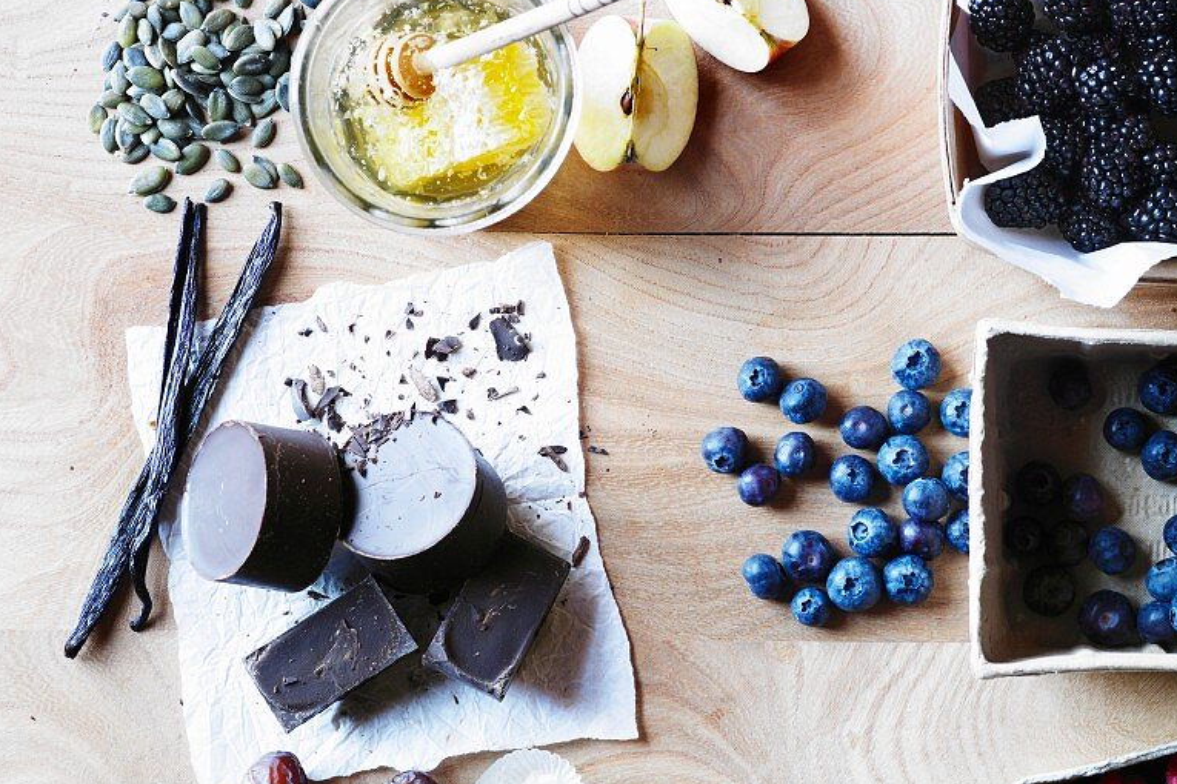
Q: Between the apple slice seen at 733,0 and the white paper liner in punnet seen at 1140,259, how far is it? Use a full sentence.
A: In the real scene, the white paper liner in punnet seen at 1140,259 and the apple slice seen at 733,0 are separated by 5.6 inches, point to point.
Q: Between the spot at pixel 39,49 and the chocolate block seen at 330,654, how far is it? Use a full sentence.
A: From the chocolate block seen at 330,654 to the spot at pixel 39,49 it is 8.4 inches.
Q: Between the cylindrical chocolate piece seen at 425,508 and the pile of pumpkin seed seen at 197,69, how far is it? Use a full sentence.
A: The segment joining the pile of pumpkin seed seen at 197,69 and the cylindrical chocolate piece seen at 425,508 has a length of 6.3 inches.
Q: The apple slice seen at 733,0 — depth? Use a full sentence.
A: The apple slice seen at 733,0 sits 21.3 inches from the camera.
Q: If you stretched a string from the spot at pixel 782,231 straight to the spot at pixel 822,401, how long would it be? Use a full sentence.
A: The spot at pixel 782,231 and the spot at pixel 822,401 are 2.2 inches apart.
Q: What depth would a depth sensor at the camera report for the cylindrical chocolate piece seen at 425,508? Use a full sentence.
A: Measured from the camera, the cylindrical chocolate piece seen at 425,508 is 20.5 inches away.
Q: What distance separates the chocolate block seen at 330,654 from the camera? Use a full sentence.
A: Seen from the camera, the chocolate block seen at 330,654 lies at a depth of 21.2 inches.
